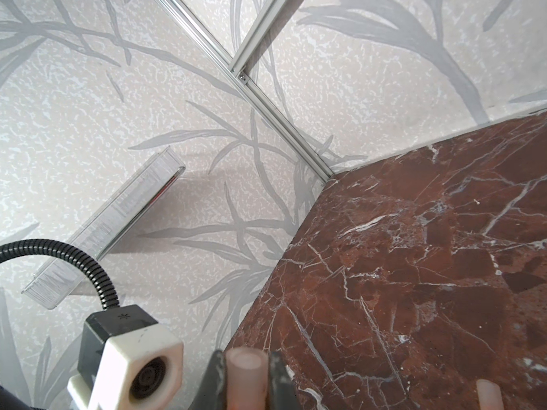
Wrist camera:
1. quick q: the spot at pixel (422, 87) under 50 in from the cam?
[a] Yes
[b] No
a
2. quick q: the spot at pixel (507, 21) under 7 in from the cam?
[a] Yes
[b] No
b
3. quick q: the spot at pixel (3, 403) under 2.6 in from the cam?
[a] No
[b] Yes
a
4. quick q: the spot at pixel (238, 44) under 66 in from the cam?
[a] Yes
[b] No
a
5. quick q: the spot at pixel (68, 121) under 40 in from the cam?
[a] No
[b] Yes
b
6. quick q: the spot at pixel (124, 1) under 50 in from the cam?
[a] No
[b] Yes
b
